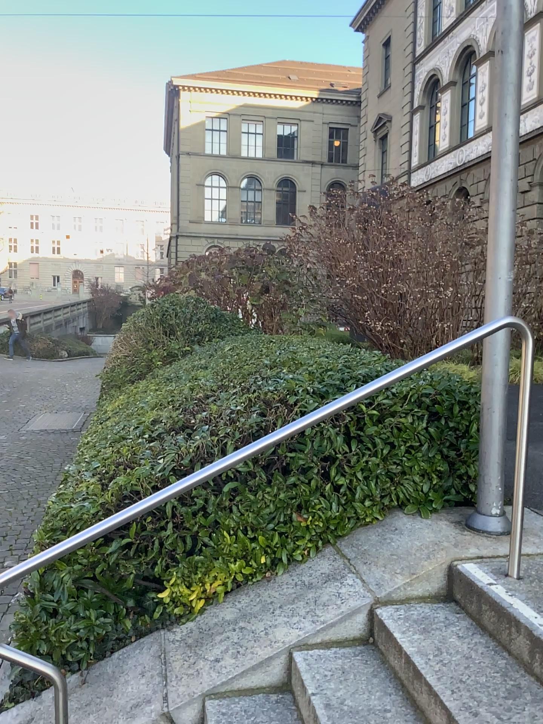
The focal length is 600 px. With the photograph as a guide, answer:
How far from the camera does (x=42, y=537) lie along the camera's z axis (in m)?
2.91

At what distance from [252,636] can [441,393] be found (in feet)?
5.02

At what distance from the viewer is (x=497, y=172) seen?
8.61 feet

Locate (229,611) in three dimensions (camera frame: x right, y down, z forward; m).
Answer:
(-0.19, 1.16, 2.70)

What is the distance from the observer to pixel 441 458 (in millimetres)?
3150

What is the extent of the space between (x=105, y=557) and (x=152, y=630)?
1.40 feet

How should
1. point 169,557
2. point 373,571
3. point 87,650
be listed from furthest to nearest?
point 169,557, point 87,650, point 373,571

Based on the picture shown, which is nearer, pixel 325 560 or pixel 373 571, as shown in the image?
pixel 373 571

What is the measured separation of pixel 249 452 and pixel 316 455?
0.60 metres

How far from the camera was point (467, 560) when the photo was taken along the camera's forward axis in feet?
7.87

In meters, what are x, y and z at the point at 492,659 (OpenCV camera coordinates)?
(0.73, 1.00, 1.97)

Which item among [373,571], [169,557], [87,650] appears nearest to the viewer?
[373,571]

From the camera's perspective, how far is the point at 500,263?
8.73 ft

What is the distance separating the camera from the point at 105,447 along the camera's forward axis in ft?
12.1

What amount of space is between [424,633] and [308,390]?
1.59m

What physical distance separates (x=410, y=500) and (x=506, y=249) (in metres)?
1.29

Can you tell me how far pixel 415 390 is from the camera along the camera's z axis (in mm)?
3135

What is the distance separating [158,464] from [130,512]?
0.93 meters

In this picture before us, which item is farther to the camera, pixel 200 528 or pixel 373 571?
pixel 200 528

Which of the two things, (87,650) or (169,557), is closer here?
(87,650)

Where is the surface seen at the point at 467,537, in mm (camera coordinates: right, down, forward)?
(853, 796, 2607)

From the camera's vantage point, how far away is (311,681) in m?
2.10

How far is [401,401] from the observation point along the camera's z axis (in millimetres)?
3086
